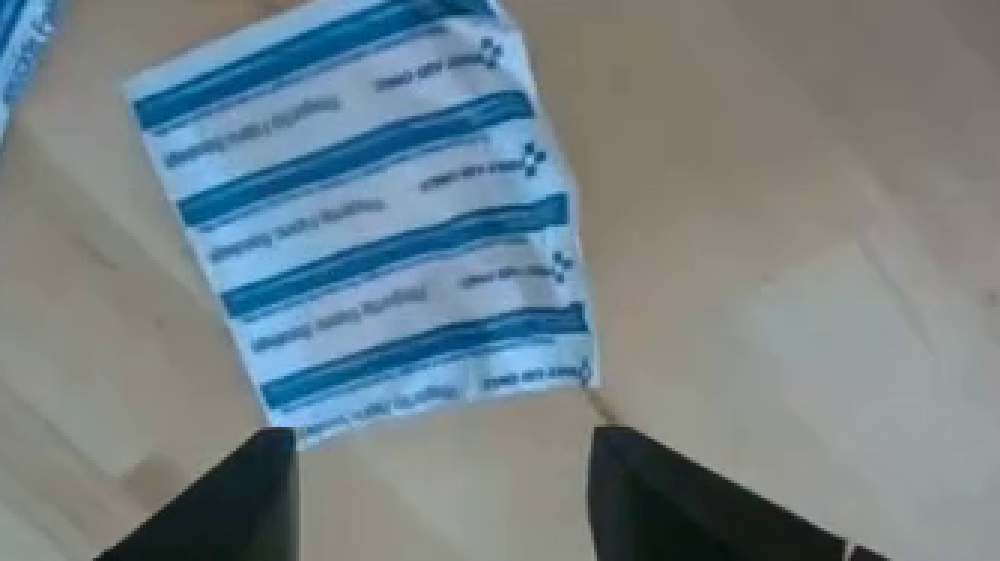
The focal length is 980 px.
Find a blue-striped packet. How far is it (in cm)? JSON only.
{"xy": [368, 198], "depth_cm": 14.3}
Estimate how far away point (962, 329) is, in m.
0.131
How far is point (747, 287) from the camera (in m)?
0.135
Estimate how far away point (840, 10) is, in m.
0.116
